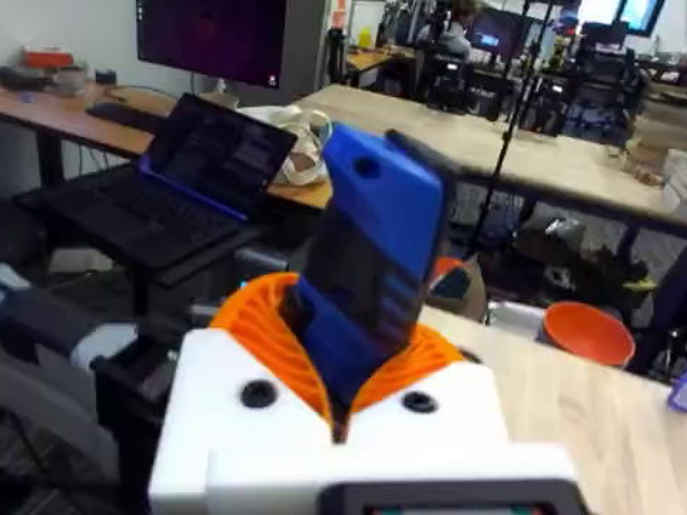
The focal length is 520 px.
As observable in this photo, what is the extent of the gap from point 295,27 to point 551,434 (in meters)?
2.708

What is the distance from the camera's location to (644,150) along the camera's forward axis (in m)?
2.331

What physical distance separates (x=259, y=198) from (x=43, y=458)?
3.640ft

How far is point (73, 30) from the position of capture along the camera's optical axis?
224.2 cm

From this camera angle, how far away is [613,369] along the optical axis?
0.845 meters

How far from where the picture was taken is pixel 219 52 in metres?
1.848

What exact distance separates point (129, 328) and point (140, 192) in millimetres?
678

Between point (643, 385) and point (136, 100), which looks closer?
point (643, 385)

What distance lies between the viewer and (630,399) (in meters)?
0.789

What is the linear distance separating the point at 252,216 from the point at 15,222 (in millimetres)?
980

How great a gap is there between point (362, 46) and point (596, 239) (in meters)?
2.500

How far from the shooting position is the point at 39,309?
1.391 feet

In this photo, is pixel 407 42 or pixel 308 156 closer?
pixel 308 156

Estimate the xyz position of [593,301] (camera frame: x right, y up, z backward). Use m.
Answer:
(1.123, -0.196, -2.418)

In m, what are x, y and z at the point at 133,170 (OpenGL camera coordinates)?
(-0.454, 0.188, -1.111)

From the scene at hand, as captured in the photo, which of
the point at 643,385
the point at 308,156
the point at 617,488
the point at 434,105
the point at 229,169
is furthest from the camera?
the point at 434,105

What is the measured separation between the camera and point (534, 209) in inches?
133.32

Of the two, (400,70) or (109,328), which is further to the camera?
(400,70)

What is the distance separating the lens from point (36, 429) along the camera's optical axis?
1566mm

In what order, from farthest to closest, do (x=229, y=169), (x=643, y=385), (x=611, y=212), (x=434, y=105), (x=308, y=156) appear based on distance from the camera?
(x=434, y=105), (x=611, y=212), (x=308, y=156), (x=229, y=169), (x=643, y=385)

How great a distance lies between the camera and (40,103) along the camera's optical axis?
1836 millimetres

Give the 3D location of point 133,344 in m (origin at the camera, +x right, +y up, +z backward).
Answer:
(-0.167, -0.069, -0.409)

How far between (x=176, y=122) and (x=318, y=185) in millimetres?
489
